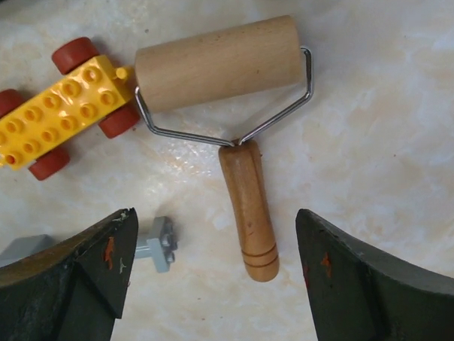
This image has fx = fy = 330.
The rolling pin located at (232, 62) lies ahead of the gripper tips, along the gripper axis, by 3 inches.
